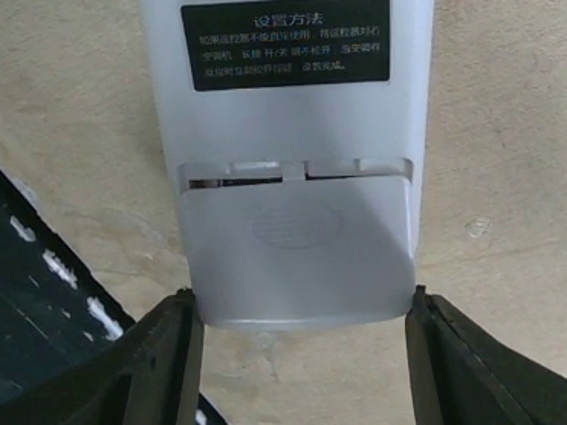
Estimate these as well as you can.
**Question:** Looking at this photo, what's the depth of the black printed label seen at (283, 42) in cm?
**Answer:** 11.7 cm

**Question:** how wide the black printed label seen at (283, 42) is in cm?
**Answer:** 1.5 cm

**Question:** Along whichever side is longest, how long is the black printed label seen at (283, 42) in cm?
**Answer:** 3.5 cm

